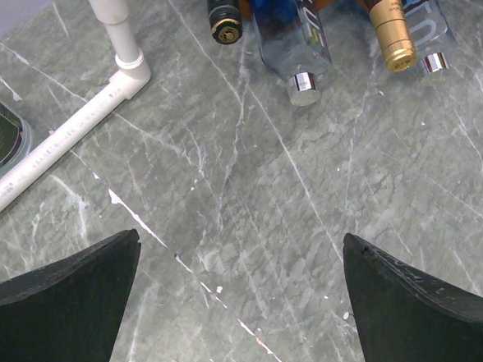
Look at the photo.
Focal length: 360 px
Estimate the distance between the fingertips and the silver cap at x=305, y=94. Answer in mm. It measures 274 mm.
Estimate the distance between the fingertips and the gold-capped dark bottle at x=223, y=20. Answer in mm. It measures 234 mm.
